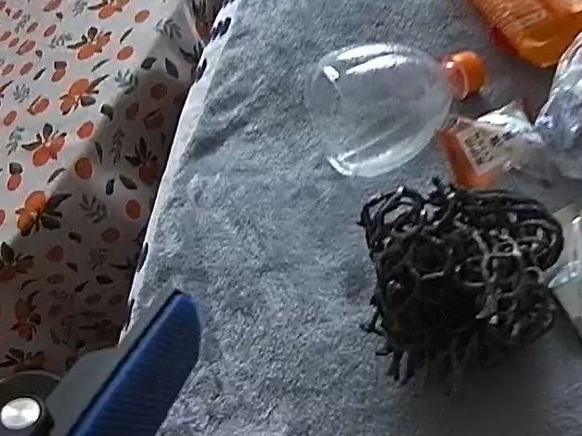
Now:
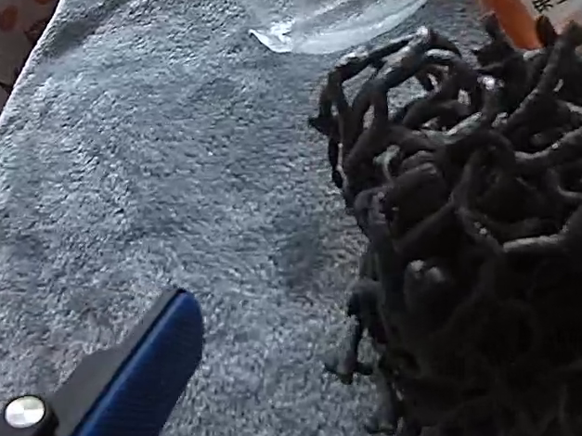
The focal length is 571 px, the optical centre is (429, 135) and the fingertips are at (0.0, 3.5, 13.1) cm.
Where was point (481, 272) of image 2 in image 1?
[415, 286]
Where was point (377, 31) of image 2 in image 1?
[395, 164]
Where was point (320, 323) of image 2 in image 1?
[363, 314]
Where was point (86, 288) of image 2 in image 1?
[237, 297]
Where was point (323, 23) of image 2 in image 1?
[369, 154]
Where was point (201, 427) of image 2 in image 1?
[301, 363]
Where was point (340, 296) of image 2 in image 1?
[373, 302]
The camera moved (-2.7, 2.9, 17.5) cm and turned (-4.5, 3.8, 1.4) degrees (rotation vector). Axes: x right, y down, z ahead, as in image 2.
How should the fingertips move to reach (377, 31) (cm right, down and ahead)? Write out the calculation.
Same point in image 1: (395, 164)
Lens distortion: small
Without the rotation = (395, 164) rotated by (4.5, -3.8, -1.4) degrees = (357, 120)
Shift in y = 120 - 31 = 89 px
Pixels from centre = 120 - 135 = -15 px
Depth = (focal length × move down - pixels from centre × move ahead) / shift = (571 × 2.9 - (-15) × 17.5) / 89 = (1655.9 - (-262.5)) / 89 = 1918.4 / 89 = 21.6 cm
Right of the camera = (x - centre x) × depth / focal length = (377 - 429) × 21.6 / 571 = -2.0 cm
Down from the camera = (y - centre y) × depth / focal length = (31 - 135) × 21.6 / 571 = -3.9 cm
Offset = (right, down, depth) - fingertips = (-2.0, -3.9, 21.6) - (0.0, 3.5, 13.1) = (-2.0, -7.4, 8.5) cm
Would closing now pinch that exact spot? no
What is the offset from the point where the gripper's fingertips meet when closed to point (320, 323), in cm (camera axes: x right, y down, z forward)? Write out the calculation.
Same point in image 1: (363, 314)
Lens distortion: too large to triangulate
Depth by eye ≈ 15.5 cm
Right of the camera ≈ -3.1 cm
Down from the camera ≈ 5.4 cm
Offset = (right, down, depth) - fingertips = (-3.1, 5.4, 15.5) - (0.0, 3.5, 13.1) = (-3.1, 1.9, 2.4) cm
Would closing now pinch that exact spot? no
